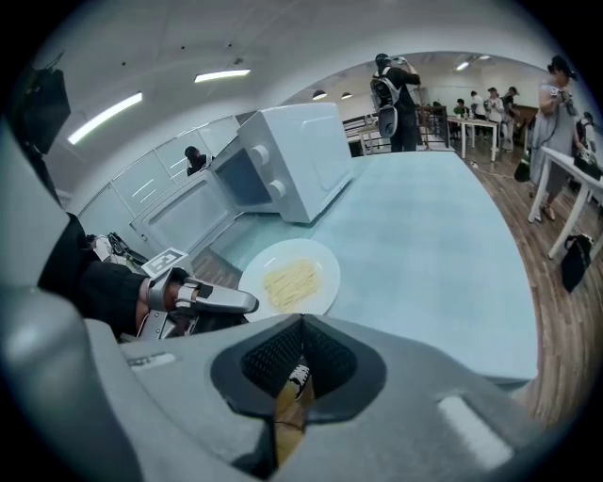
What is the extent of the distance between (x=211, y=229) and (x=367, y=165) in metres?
0.699

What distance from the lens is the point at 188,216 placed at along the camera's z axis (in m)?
0.433

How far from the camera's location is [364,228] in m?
0.268

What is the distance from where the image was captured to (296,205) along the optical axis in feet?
0.987

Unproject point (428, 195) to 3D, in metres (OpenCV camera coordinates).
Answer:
(0.296, -0.112, 0.264)

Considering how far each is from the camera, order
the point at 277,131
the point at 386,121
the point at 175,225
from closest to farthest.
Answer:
1. the point at 277,131
2. the point at 175,225
3. the point at 386,121

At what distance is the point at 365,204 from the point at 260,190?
30.0 cm

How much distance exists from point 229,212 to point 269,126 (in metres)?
0.455

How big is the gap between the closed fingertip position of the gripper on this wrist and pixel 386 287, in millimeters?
132

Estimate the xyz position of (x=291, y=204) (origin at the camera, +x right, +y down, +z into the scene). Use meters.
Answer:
(-0.027, -0.084, 0.309)

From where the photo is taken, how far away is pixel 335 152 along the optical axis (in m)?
0.345

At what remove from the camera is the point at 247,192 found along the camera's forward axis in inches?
18.14

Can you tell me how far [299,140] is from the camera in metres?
0.243

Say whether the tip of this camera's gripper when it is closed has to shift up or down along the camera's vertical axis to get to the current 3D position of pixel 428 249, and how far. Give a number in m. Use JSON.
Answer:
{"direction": "up", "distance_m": 0.041}

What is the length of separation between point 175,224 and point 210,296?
42.1 centimetres

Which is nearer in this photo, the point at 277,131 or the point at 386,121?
the point at 277,131

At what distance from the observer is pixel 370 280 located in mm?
184

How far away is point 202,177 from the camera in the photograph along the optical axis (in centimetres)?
44.3

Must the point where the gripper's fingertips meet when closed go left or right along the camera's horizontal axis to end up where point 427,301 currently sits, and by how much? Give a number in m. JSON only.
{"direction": "right", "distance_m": 0.157}

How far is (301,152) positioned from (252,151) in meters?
0.094

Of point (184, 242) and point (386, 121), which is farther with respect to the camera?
point (386, 121)

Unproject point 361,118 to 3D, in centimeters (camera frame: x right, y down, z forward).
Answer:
(160.3, -345.8, 303.4)

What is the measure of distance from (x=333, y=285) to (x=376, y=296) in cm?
6.0

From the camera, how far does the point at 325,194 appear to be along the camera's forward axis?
1.104 ft

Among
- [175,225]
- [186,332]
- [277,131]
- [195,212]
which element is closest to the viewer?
[186,332]

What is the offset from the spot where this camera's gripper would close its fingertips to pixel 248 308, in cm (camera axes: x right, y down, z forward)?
(-6.6, 3.4, 6.5)

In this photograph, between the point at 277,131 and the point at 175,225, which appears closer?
the point at 277,131
